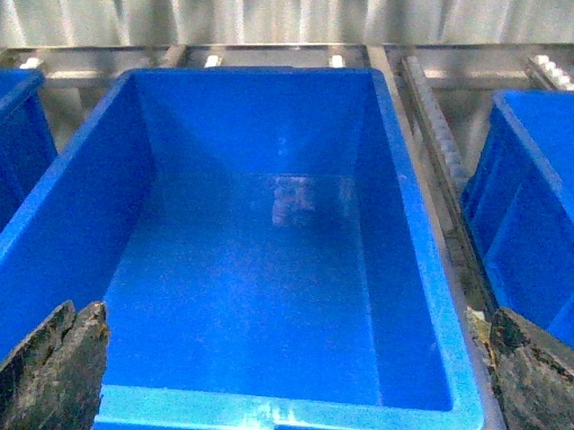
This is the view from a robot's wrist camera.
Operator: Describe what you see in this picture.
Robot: A blue open-topped bin sits in the middle with parts of other blue bins on either side, metal rails around them, and two dark textured gripper fingers at the lower corners.
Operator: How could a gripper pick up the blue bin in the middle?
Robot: Grip it by its rim.
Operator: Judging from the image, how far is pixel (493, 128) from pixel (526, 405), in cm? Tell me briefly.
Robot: I'd say 54.5 cm.
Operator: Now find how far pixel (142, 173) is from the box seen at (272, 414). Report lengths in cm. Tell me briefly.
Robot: It's about 50.7 cm.
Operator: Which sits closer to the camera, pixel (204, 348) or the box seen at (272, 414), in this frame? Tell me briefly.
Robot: The closer one is the box seen at (272, 414).
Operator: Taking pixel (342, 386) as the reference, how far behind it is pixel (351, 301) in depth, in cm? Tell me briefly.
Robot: 9.0 cm more distance.
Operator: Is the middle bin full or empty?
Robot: The middle bin is empty.
